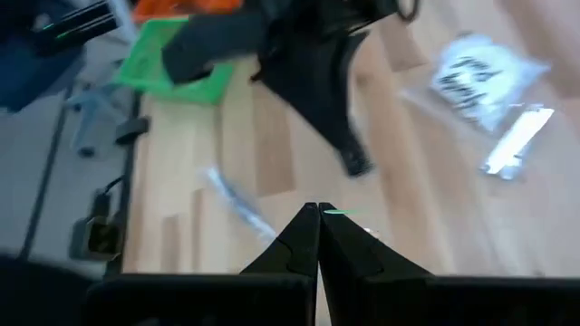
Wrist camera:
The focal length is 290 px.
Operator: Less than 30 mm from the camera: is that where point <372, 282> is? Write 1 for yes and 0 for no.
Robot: 0
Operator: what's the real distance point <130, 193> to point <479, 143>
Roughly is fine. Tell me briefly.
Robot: About 423 mm, straight-line.
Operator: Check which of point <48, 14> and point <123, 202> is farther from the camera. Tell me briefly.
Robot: I'd go with point <48, 14>.
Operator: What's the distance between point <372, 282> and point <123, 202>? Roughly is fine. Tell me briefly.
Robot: My estimate is 418 mm.
